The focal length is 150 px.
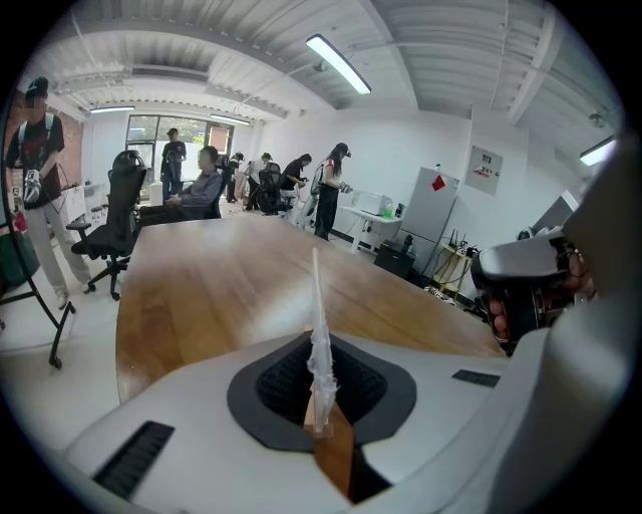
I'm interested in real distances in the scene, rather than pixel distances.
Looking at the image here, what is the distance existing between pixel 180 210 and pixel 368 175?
3050 mm

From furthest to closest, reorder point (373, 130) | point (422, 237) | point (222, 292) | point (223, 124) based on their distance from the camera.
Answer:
point (223, 124), point (373, 130), point (422, 237), point (222, 292)

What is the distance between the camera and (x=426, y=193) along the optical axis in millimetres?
1669

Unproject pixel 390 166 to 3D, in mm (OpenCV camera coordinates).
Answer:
(1344, -1641, 2465)

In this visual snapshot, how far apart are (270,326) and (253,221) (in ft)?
1.777

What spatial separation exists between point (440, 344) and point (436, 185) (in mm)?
2147

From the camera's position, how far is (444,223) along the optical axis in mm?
1647

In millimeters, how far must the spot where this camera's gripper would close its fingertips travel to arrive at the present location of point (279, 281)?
220

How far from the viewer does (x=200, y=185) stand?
3.933 ft

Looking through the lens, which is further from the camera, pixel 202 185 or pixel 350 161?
pixel 350 161

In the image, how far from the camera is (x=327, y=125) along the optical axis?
3.006 m

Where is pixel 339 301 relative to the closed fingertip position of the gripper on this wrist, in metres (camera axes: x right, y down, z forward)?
(0.033, 0.042, 0.182)

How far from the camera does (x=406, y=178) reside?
2.355 metres

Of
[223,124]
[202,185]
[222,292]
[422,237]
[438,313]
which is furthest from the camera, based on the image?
[223,124]

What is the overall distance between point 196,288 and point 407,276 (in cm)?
220.0

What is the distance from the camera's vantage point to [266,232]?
0.544 meters

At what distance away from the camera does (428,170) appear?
1.569 metres

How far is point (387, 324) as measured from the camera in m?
0.256

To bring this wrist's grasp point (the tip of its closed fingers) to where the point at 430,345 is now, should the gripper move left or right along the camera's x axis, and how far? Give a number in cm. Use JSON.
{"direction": "right", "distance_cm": 19.9}

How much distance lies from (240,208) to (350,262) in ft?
13.472

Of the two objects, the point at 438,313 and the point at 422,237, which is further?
the point at 422,237

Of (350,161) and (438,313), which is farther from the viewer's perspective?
(350,161)

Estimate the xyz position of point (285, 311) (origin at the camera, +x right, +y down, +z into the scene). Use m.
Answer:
(-0.056, 0.098, 0.242)

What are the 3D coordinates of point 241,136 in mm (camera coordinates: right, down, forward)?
(-2710, -4107, 4171)

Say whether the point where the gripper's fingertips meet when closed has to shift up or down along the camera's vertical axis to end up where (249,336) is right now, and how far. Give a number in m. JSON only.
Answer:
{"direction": "down", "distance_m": 0.062}

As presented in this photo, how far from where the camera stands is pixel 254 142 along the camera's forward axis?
4494mm

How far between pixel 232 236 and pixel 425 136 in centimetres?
333.3
